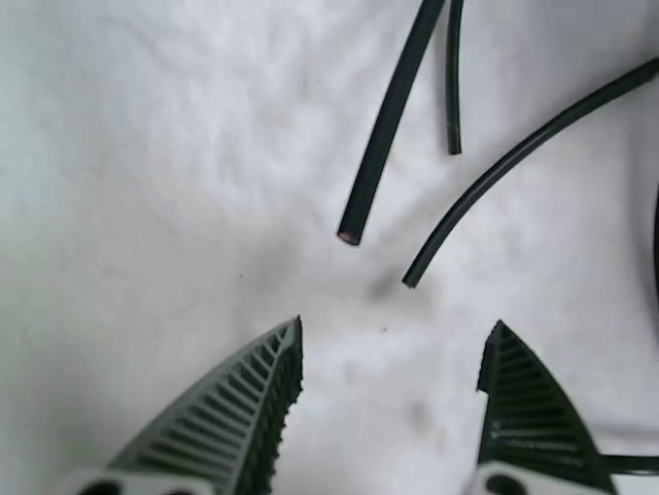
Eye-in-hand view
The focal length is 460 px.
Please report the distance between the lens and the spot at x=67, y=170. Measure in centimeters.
15.2 cm.
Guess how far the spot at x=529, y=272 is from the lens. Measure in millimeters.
136 mm.
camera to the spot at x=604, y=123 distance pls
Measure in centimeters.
12.9 cm.
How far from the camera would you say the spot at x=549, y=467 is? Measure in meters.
0.079 m.
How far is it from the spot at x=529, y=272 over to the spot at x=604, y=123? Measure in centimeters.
4.6 cm.
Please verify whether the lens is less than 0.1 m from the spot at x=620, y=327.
Nope.
